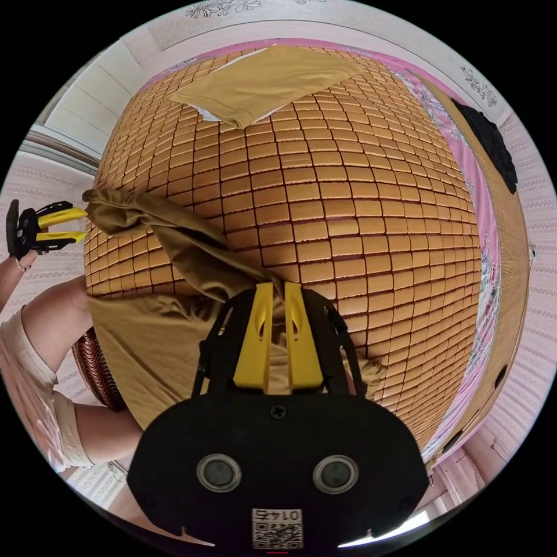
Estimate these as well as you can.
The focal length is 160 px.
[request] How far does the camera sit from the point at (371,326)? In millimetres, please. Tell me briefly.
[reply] I'd say 173 mm.
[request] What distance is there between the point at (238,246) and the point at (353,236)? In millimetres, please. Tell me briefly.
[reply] They're about 125 mm apart.
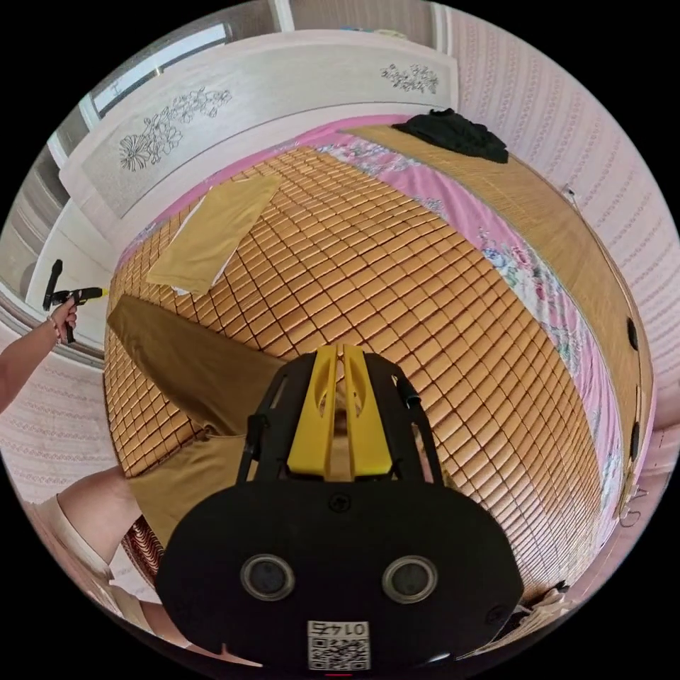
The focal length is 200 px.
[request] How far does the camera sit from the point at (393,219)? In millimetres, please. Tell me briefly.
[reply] I'd say 291 mm.
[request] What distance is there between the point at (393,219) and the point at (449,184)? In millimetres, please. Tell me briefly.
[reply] They're about 241 mm apart.
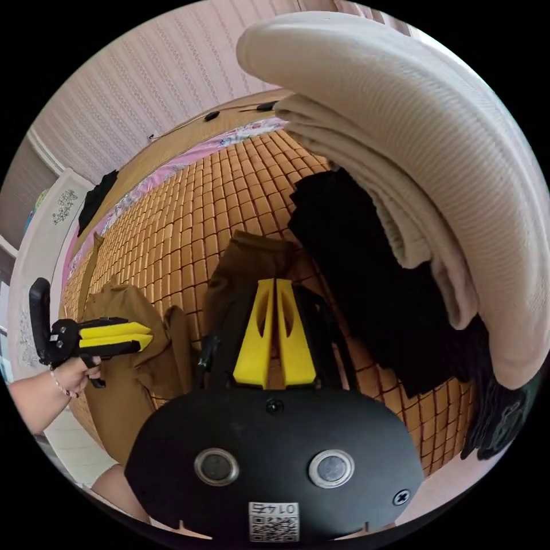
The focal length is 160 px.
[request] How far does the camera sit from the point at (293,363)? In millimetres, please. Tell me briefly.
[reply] I'd say 63 mm.
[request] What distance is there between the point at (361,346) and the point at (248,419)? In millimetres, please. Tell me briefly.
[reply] They're about 162 mm apart.
